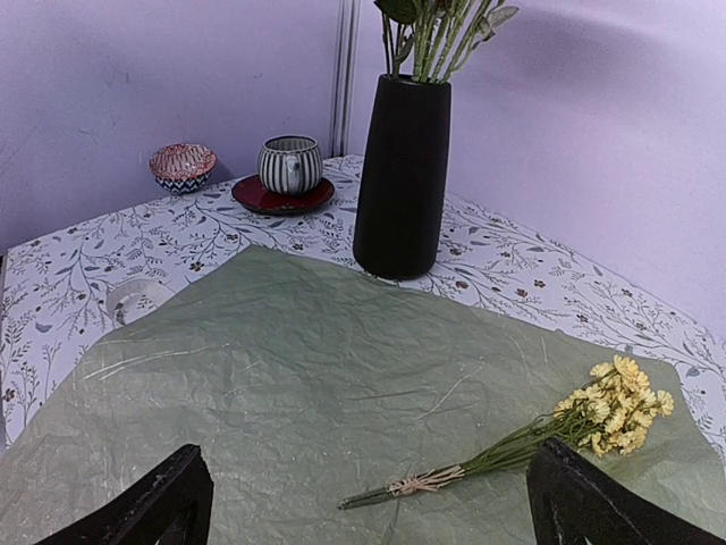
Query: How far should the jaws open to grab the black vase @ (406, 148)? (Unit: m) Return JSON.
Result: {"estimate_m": 0.086}
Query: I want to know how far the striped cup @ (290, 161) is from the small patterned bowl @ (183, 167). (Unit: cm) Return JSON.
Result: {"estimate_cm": 25.5}
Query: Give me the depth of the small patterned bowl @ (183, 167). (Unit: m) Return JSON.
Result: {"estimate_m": 0.627}
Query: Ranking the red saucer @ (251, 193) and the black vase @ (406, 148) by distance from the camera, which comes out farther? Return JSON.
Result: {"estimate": "red saucer"}
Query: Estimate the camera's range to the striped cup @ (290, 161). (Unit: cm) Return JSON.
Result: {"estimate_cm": 51.2}
